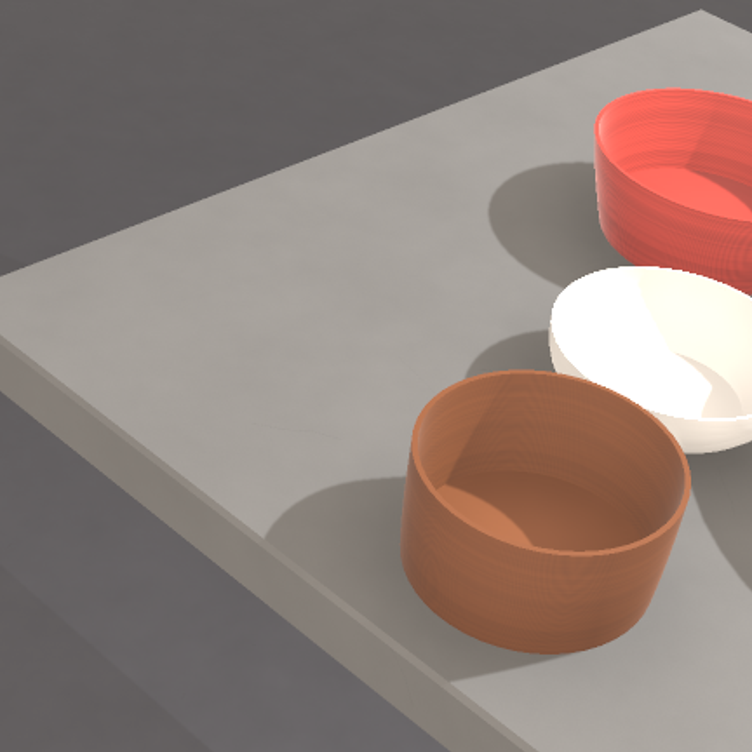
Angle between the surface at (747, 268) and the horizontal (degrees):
74 degrees
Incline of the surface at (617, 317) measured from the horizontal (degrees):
51 degrees
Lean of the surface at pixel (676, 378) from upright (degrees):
90 degrees
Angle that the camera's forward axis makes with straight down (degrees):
53 degrees
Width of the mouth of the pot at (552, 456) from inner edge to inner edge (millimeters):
97 mm
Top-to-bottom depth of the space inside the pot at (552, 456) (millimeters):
48 mm
